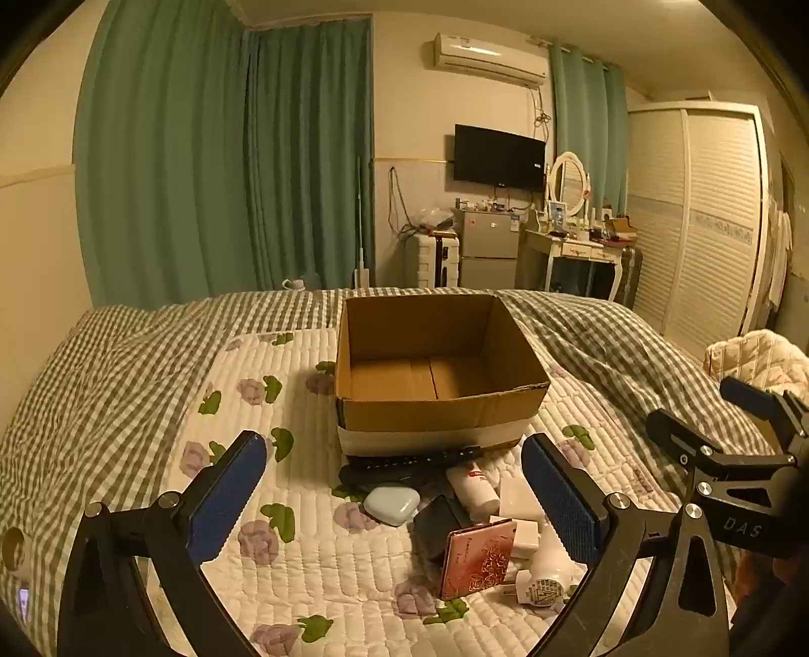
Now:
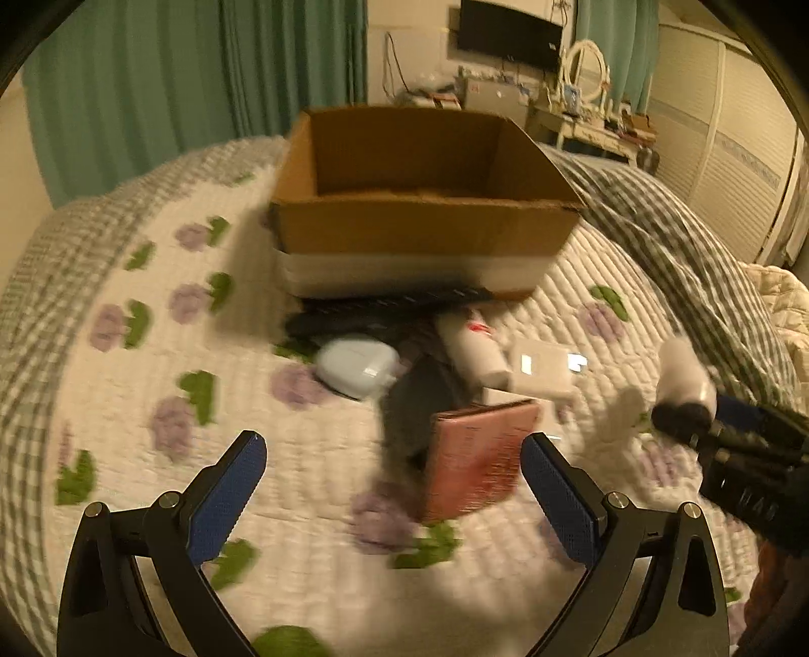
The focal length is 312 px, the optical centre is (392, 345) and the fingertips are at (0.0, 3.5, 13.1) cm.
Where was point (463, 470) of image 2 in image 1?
[467, 564]
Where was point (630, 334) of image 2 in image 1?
[595, 459]
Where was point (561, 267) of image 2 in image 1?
[541, 416]
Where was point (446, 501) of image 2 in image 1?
[457, 584]
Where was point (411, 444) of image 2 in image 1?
[432, 552]
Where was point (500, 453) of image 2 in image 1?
[491, 552]
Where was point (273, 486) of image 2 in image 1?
[339, 581]
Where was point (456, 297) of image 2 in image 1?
[460, 458]
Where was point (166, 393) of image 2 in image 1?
[250, 518]
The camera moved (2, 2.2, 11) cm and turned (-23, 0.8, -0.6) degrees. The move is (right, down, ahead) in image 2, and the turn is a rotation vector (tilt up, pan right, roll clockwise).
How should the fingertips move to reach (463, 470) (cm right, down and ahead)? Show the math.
In image 1: (467, 564)
Lens distortion: too large to triangulate
Estimated depth ≈ 14.8 cm
Right of the camera ≈ 3.6 cm
Down from the camera ≈ 6.4 cm
Offset = (right, down, depth) - fingertips = (3.6, 6.4, 14.8) - (0.0, 3.5, 13.1) = (3.6, 2.9, 1.7) cm
If I closed now, would that point be between the fingertips? no
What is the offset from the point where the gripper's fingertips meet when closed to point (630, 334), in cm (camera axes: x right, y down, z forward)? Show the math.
In image 1: (595, 459)
Lens distortion: too large to triangulate
Estimated depth ≈ 23.5 cm
Right of the camera ≈ 22.9 cm
Down from the camera ≈ -1.1 cm
Offset = (right, down, depth) - fingertips = (22.9, -1.1, 23.5) - (0.0, 3.5, 13.1) = (22.9, -4.6, 10.4) cm
If I closed now, would that point be between the fingertips? no
